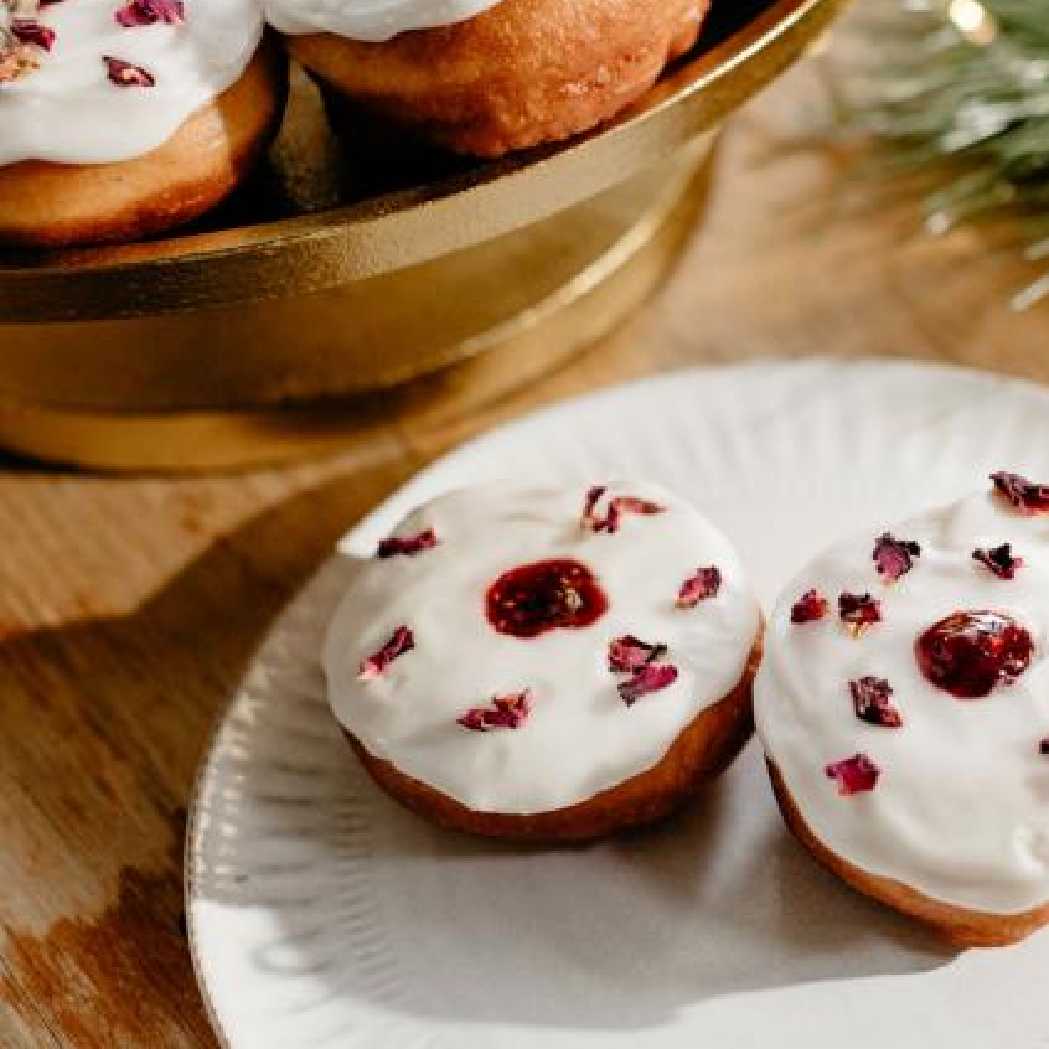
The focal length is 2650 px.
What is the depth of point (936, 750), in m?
0.441
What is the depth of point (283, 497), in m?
0.568
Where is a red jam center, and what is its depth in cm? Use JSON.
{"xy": [544, 598], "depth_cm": 47.4}
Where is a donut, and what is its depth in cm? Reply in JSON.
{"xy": [978, 710], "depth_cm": 44.5}
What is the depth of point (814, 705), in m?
0.450
